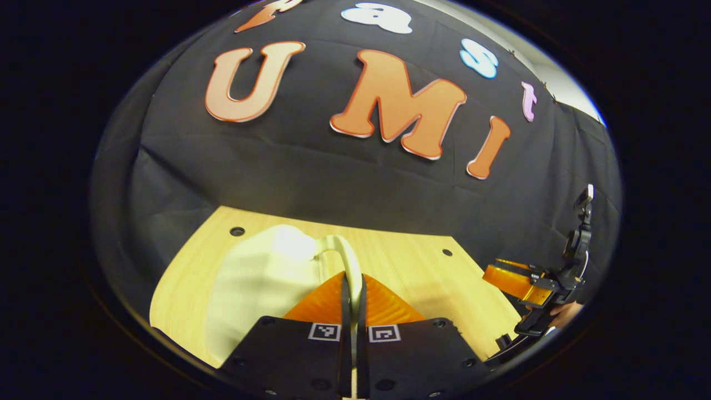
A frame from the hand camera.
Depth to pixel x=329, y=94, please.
Approximately 41 cm.

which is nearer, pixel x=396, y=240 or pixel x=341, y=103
Pixel x=341, y=103.

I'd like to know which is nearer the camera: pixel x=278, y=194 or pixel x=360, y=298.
Pixel x=360, y=298.

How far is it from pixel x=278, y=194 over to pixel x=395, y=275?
Approximately 53 cm.

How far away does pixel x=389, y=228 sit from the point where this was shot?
Approximately 77 cm.

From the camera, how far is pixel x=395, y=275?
Approximately 56 cm.

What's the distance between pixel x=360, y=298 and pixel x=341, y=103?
Approximately 52 cm.

